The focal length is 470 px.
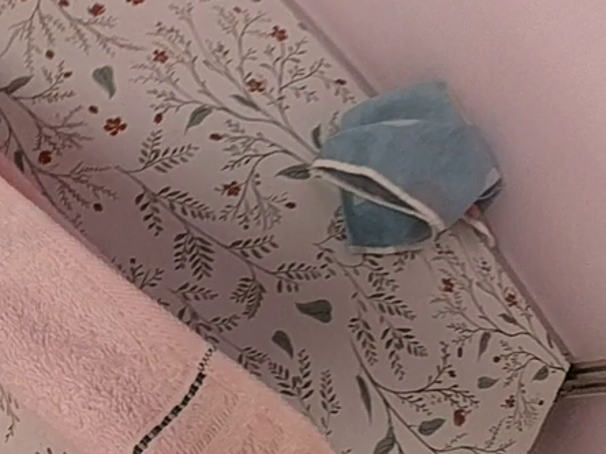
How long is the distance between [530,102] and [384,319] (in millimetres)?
234

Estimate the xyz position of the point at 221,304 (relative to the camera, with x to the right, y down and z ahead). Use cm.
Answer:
(-6.0, 5.7, 33.5)

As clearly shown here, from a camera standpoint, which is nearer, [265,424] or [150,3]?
[265,424]

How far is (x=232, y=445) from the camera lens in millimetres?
117

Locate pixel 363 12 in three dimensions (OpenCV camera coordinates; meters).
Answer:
(0.058, -0.217, 0.435)

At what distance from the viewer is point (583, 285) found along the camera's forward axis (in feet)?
1.425

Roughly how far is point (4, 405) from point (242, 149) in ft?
0.880

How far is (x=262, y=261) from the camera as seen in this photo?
359mm

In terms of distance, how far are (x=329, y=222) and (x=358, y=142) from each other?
72mm

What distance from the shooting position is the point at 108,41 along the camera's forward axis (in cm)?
36.2

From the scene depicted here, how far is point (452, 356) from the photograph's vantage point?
15.96 inches

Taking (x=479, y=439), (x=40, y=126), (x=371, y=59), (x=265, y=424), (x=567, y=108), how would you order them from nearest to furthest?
(x=265, y=424), (x=40, y=126), (x=567, y=108), (x=479, y=439), (x=371, y=59)

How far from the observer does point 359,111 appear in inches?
15.64

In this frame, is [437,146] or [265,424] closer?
[265,424]

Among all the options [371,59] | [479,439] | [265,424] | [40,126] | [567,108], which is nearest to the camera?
[265,424]

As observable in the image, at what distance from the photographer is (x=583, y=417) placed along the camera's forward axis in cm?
44.5

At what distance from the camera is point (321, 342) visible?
357 mm

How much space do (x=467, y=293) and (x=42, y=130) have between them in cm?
40.7

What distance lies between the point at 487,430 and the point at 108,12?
20.86 inches

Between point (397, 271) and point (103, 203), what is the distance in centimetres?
25.4

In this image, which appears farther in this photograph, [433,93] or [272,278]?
[433,93]

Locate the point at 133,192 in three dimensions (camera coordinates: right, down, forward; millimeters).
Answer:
(-127, -26, 333)

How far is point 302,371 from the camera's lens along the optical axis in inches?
13.49
